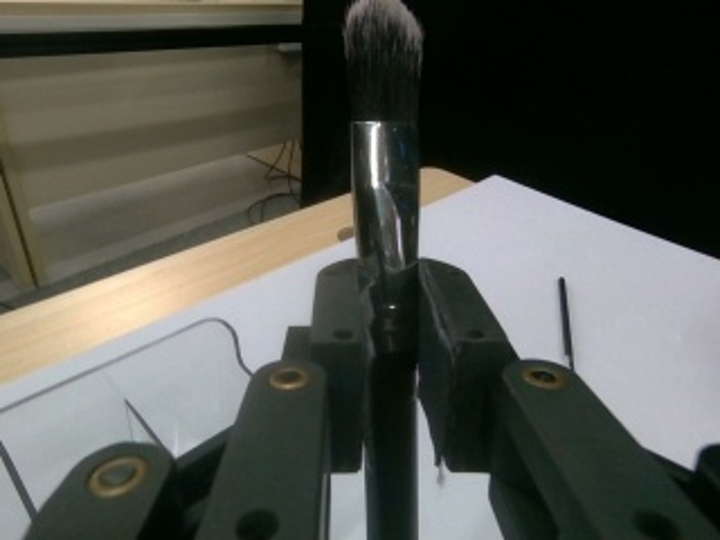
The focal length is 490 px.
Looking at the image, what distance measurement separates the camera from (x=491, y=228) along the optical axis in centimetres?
52.7

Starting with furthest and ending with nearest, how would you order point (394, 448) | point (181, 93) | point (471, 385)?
point (181, 93), point (394, 448), point (471, 385)

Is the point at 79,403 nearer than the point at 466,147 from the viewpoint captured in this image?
Yes

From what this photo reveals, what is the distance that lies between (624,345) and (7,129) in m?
1.362

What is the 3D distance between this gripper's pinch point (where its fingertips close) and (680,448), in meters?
0.291

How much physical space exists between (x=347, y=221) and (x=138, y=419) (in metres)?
0.385

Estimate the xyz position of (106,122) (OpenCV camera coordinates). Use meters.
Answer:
(-0.705, -0.411, 1.320)

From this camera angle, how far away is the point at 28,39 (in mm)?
773

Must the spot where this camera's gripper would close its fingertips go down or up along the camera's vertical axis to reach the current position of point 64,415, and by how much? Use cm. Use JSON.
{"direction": "down", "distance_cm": 4.4}

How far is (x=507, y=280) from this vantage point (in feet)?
1.458

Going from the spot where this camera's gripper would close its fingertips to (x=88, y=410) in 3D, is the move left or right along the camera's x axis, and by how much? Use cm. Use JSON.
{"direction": "left", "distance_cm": 10.3}

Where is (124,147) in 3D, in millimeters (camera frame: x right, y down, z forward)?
(-688, -359, 1391)

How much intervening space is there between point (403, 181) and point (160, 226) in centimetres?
179.4

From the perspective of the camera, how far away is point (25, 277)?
4.402 feet

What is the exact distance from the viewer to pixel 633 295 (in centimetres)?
44.9

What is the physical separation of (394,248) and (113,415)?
0.146 m

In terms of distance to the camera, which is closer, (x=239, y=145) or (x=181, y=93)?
(x=181, y=93)

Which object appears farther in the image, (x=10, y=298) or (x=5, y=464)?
(x=10, y=298)

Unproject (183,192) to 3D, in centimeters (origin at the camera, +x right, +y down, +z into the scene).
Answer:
(-70.5, -31.0, 191.2)

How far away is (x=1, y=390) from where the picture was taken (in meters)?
0.270

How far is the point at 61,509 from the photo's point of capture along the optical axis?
0.159ft

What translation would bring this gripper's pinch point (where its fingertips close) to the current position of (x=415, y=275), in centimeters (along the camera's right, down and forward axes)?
(0.3, -0.5, -2.7)

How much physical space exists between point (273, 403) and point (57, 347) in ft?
1.123

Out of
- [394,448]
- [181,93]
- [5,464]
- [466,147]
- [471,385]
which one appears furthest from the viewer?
[181,93]

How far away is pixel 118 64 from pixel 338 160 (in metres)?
0.665

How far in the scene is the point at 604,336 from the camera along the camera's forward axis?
1.287ft

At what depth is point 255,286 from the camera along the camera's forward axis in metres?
0.386
